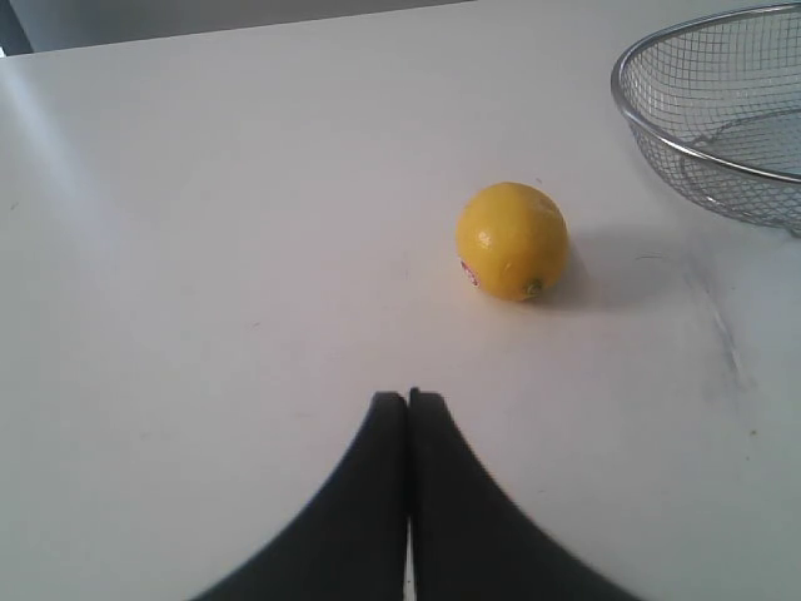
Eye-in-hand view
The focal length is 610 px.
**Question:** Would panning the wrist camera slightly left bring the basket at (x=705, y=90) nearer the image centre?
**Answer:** no

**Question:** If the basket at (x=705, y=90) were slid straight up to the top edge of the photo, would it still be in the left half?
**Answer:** no

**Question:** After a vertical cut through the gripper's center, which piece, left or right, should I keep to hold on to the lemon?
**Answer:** right

